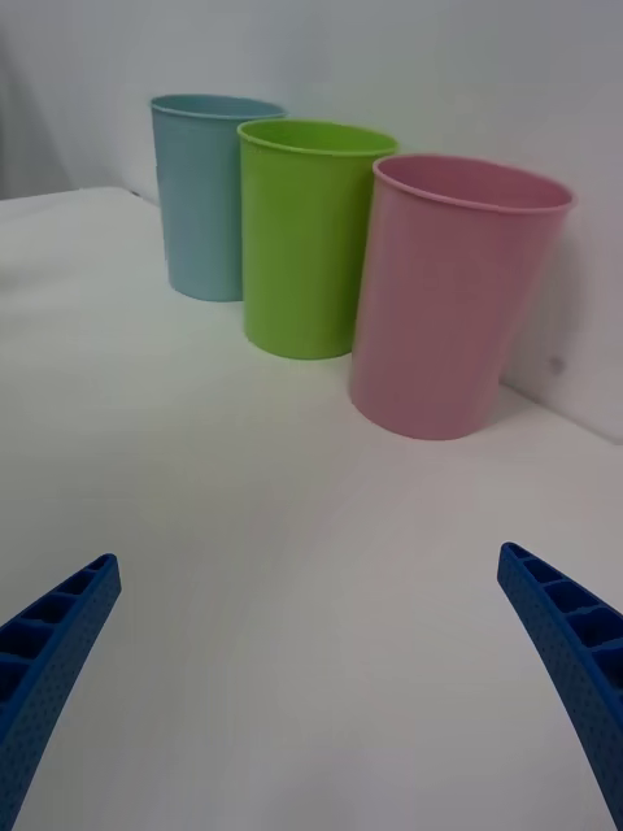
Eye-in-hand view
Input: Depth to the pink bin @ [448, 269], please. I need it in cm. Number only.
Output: 39.0
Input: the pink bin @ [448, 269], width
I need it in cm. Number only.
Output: 14.1
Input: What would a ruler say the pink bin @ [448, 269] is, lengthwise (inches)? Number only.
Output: 10.4
